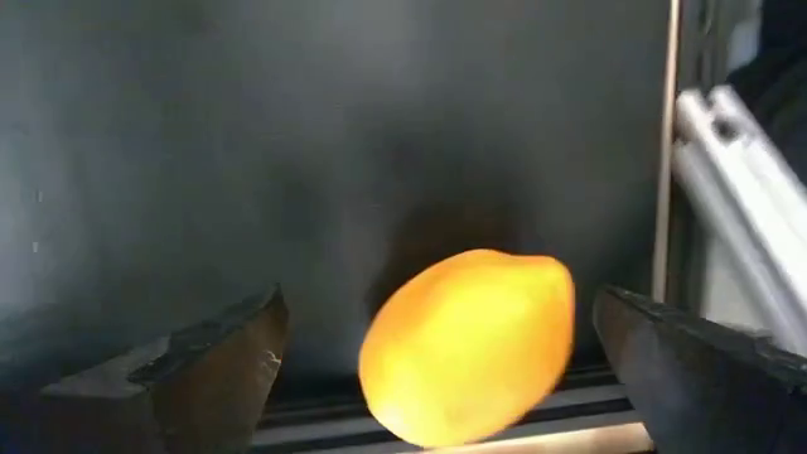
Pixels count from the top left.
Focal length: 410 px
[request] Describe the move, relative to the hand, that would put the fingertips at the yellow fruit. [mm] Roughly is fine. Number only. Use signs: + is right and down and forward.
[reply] (10, 27, 17)
